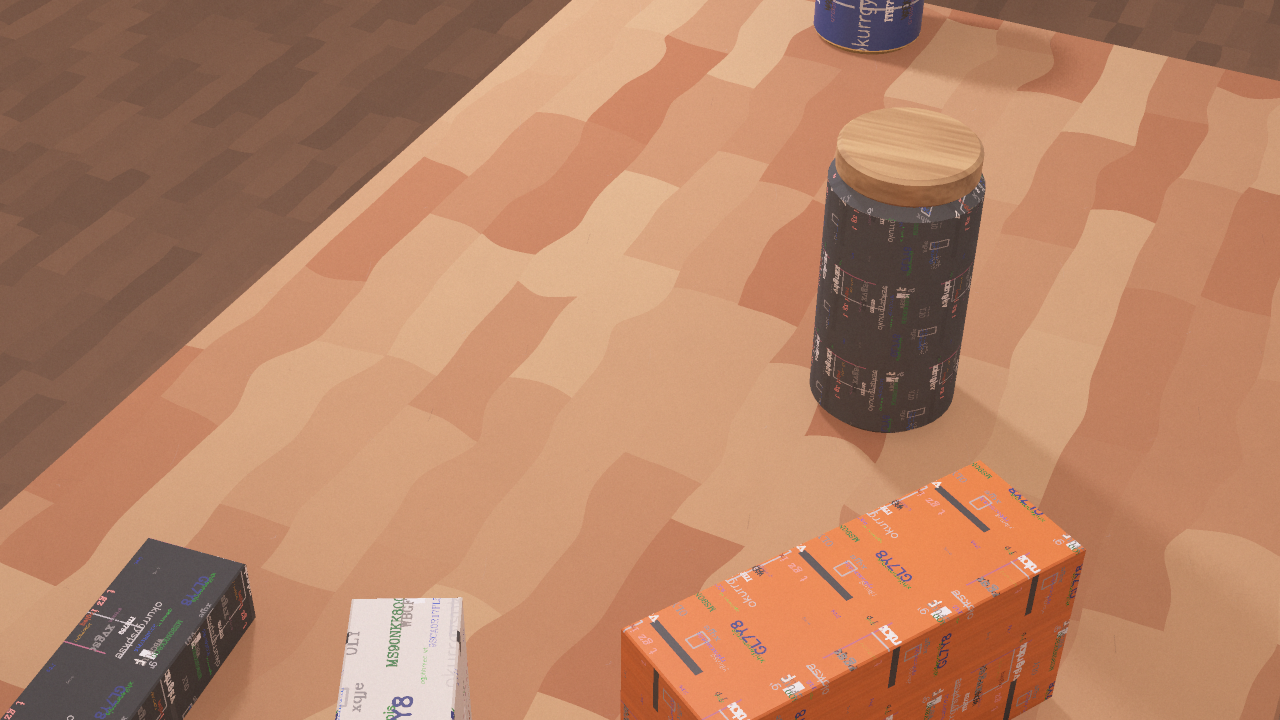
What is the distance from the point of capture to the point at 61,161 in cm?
277.2

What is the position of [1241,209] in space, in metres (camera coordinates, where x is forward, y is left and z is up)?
(1.056, -0.360, 0.090)

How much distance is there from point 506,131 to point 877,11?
0.870 feet

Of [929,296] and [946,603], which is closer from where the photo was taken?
[946,603]

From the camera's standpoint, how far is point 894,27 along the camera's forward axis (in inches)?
46.72

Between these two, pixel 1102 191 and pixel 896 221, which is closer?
pixel 896 221

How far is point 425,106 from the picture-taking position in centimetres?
291.5

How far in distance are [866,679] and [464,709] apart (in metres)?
0.171

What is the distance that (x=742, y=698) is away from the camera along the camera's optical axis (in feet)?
2.097

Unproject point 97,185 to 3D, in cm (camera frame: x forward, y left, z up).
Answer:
(271.9, 83.7, 26.9)

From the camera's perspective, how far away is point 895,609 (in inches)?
26.55

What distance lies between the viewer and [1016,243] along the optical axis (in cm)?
102.6

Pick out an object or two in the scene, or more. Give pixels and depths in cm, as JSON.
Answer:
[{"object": "jar", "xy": [896, 268], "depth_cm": 82.2}]

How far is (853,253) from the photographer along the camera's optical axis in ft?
2.719

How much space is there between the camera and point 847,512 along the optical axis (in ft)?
2.778

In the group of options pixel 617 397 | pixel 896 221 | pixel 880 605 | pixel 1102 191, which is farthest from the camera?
pixel 1102 191

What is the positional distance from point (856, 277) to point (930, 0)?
2.509 m

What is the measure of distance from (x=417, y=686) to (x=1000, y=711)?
0.999ft
